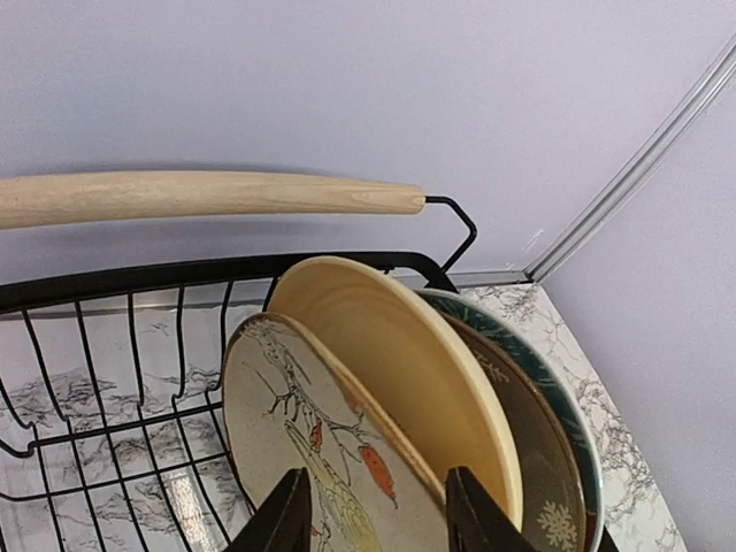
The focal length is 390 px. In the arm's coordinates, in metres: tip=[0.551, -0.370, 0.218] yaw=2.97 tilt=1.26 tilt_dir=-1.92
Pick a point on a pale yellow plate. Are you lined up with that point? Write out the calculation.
Pale yellow plate: pixel (409, 359)
Where the gripper would land if lowered straight down: (241, 546)
Gap right in the image ≈ 0.011 m
Gap up in the image ≈ 0.043 m
Image right, in the arm's axes = (cos(yaw), sin(yaw)) = (cos(2.97), sin(2.97)) = (-0.985, 0.171)
Image up, in the arm's axes = (-sin(yaw), cos(yaw)) = (-0.171, -0.985)
Move = gap right · image right + gap up · image up = 0.011 · (-0.985, 0.171) + 0.043 · (-0.171, -0.985) = (-0.018, -0.040) m
New position = tip + move = (0.551, -0.370) + (-0.018, -0.040) = (0.533, -0.410) m
Distance to move = √((-0.018)² + (-0.040)²) = 0.044 m
Lined up (within 0.02 m)? 0.044 ≥ 0.02, so no
